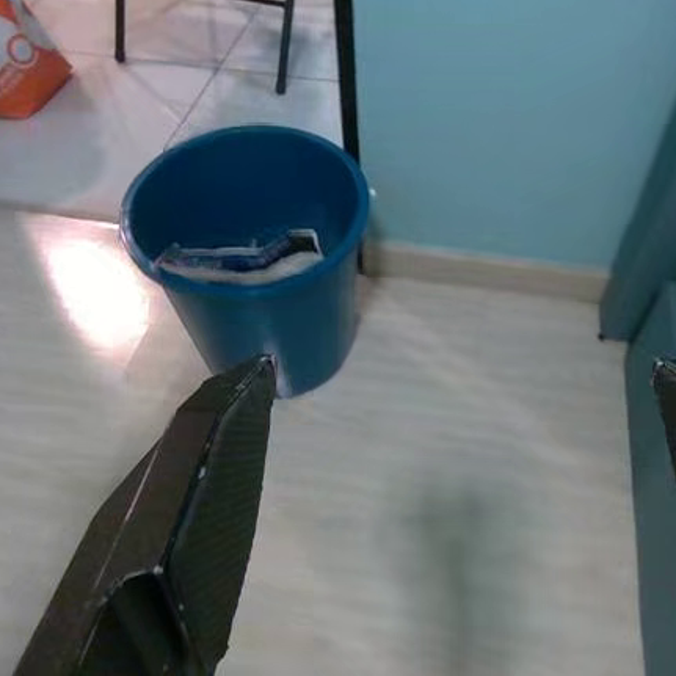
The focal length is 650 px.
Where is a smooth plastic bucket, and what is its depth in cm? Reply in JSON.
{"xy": [237, 206], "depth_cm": 89.1}
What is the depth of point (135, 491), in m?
0.077
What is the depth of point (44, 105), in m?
1.274
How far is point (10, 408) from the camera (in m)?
0.860
